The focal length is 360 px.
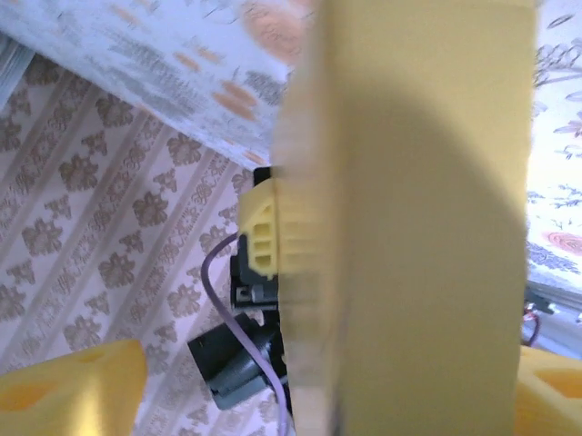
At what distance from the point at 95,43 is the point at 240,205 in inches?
8.50

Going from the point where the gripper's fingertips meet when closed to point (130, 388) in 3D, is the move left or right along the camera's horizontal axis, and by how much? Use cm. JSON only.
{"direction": "left", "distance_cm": 4.1}

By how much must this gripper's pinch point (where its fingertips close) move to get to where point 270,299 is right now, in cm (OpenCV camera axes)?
(-1.8, 2.3, 16.3)

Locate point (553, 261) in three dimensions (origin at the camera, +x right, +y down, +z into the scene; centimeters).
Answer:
(18.3, 3.1, 24.7)

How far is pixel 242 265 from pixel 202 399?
623mm

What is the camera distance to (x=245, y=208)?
234 millimetres

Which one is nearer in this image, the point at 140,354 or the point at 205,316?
the point at 140,354

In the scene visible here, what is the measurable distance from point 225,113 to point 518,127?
0.984 ft

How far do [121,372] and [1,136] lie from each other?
2.414 ft

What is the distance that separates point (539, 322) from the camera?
47.4cm

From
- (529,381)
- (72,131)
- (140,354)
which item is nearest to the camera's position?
(529,381)

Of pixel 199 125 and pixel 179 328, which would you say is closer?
pixel 199 125

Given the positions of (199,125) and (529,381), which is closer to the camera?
(529,381)

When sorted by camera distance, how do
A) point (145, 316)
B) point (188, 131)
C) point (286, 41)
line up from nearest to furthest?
point (286, 41)
point (188, 131)
point (145, 316)

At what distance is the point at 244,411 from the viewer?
751 millimetres

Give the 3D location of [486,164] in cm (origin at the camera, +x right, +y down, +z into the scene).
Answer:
(2.5, -0.7, 4.6)

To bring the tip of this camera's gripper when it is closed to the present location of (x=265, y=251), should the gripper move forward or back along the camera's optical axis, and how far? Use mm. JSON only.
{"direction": "forward", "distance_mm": 142}

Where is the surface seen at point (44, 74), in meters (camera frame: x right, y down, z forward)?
(-0.444, -0.256, 0.624)

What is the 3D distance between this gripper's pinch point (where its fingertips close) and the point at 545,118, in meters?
0.105

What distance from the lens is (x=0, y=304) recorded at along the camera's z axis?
636mm

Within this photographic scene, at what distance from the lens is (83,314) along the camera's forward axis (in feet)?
2.197

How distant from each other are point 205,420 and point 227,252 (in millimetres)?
361

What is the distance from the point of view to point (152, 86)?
0.369m

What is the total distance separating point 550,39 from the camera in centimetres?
8.4

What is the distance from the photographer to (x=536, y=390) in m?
0.063

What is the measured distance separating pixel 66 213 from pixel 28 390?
687mm

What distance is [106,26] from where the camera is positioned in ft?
0.819
